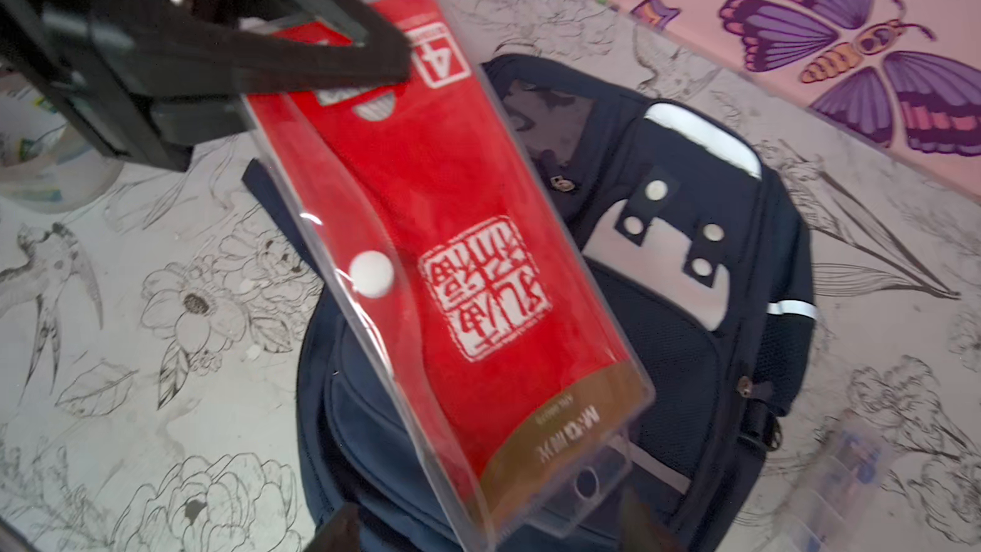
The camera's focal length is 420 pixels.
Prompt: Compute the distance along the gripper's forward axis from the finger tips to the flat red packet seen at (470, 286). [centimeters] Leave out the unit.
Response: 5.8

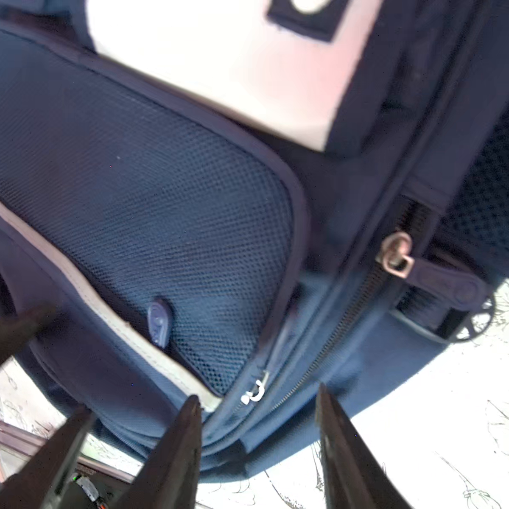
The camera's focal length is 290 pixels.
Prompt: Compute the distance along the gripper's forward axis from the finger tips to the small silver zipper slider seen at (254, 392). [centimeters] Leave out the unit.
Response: 1.9

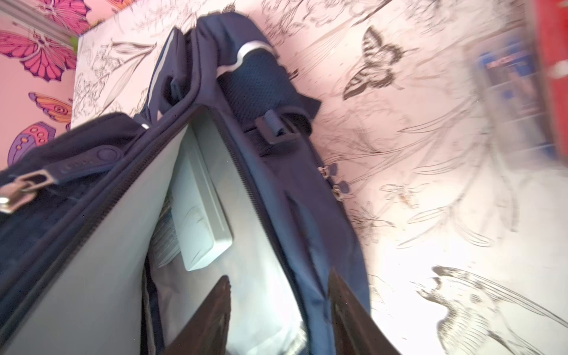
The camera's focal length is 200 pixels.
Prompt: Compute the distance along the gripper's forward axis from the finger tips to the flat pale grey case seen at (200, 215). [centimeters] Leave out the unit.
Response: 10.6

